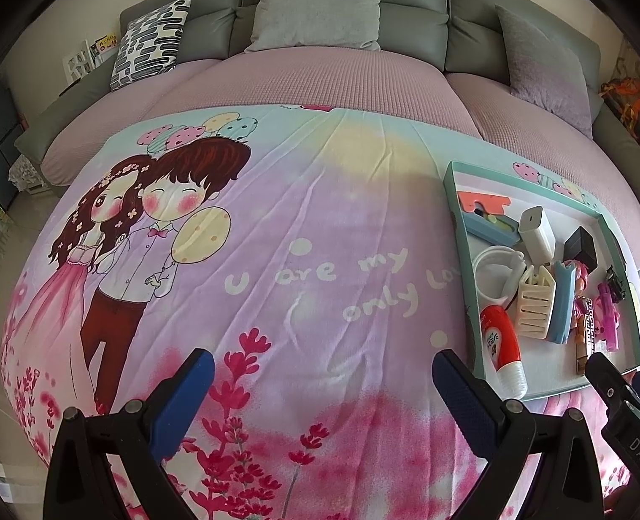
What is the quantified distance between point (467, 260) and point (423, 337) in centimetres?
7.1

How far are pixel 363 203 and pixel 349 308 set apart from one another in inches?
4.18

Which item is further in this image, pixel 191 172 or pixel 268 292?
pixel 191 172

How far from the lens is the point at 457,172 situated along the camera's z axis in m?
0.243

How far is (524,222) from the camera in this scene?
0.196m

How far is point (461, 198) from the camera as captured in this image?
0.718 feet

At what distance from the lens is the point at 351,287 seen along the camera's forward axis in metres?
0.201

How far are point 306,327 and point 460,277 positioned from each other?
0.453 feet

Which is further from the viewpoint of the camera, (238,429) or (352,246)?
(352,246)

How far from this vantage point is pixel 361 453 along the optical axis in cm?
13.4

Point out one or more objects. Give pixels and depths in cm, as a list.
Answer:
- blanket (322,219): 23.4 cm
- tray (453,198): 22.2 cm

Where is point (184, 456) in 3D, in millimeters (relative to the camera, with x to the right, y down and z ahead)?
(-99, 140, 127)

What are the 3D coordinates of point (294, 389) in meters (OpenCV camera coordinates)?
(-0.018, 0.088, 0.161)

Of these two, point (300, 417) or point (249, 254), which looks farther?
point (249, 254)

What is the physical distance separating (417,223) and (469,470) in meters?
0.218

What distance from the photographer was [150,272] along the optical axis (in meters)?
0.211

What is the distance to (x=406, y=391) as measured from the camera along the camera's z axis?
0.157m

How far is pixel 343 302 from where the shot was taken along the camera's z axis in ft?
0.639
